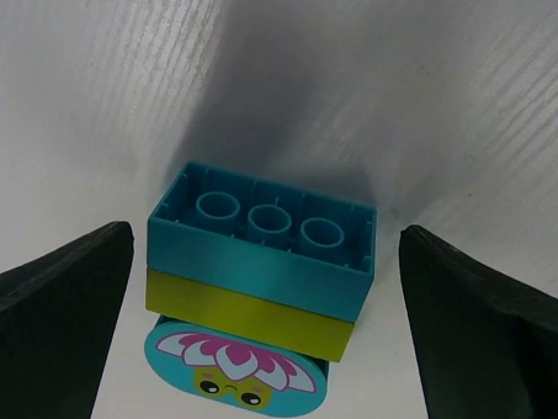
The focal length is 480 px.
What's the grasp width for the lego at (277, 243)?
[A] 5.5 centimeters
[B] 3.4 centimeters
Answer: B
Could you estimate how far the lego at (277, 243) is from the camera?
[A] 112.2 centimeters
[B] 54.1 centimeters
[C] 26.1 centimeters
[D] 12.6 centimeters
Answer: D
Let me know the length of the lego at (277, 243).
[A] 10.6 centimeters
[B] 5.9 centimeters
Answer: B
